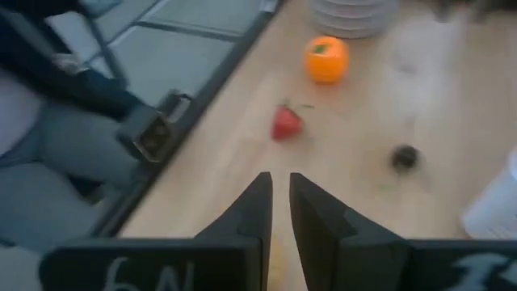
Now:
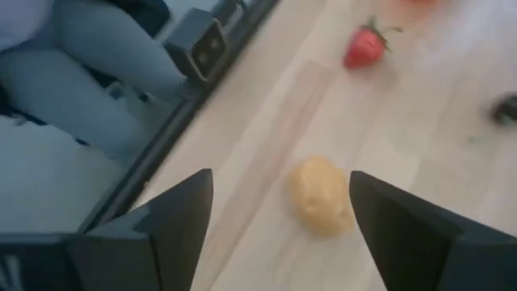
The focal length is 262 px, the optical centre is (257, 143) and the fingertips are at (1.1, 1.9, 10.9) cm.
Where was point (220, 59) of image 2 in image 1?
[167, 143]
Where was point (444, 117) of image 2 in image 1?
[356, 170]
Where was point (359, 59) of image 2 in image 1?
[281, 132]
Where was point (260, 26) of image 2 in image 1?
[204, 113]
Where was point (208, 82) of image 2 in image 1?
[157, 162]
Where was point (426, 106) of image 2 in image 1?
[340, 162]
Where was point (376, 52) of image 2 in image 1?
[294, 125]
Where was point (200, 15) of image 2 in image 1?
[146, 110]
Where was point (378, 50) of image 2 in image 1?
[294, 123]
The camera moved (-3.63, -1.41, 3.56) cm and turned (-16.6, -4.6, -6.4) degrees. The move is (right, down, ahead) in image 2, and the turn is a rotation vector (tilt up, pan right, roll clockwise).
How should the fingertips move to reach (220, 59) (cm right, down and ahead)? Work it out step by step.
Same point in image 1: (167, 143)
Lens distortion: small
Without the rotation = (167, 143) rotated by (16.6, 4.6, 6.4) degrees = (191, 57)
Shift in x = 191 − 220 = -29 px
Pixels from centre = 191 − 257 = -66 px
Depth = (focal length × move right − pixels from centre × move ahead) ÷ shift = (262 × (-3.63) − (-66) × 3.56) ÷ (-29) = (-951.06 − (-234.96)) ÷ (-29) = -716.1 ÷ (-29) = 24.7 cm
Right of the camera = (x − centre x) × depth ÷ focal length = (220 − 257) × 24.7 ÷ 262 = -3.5 cm
Down from the camera = (y − centre y) × depth ÷ focal length = (59 − 143) × 24.7 ÷ 262 = -7.9 cm
From the fingertips = (right, down, depth) − fingertips = (-3.5, -7.9, 24.7) − (1.1, 1.9, 10.9) = (-4.6, -9.8, 13.8) cm
If I closed now, would that point be between the fingertips? no
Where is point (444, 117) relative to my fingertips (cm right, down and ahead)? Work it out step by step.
Same point in image 1: (356, 170)
Lens distortion: small
Without the rotation = (356, 170) rotated by (16.6, 4.6, 6.4) degrees = (382, 106)
Shift in x = 382 − 444 = -62 px
Pixels from centre = 382 − 257 = 125 px
Depth = (focal length × move right − pixels from centre × move ahead) ÷ shift = (262 × (-3.63) − 125 × 3.56) ÷ (-62) = (-951.06 − 445) ÷ (-62) = -1396.06 ÷ (-62) = 22.5 cm
Right of the camera ≈ 16.3 cm
Down from the camera ≈ -2.3 cm
From the fingertips = (right, down, depth) − fingertips = (16.3, -2.3, 22.5) − (1.1, 1.9, 10.9) = (15.2, -4.2, 11.6) cm
If I closed now, would that point be between the fingertips? no
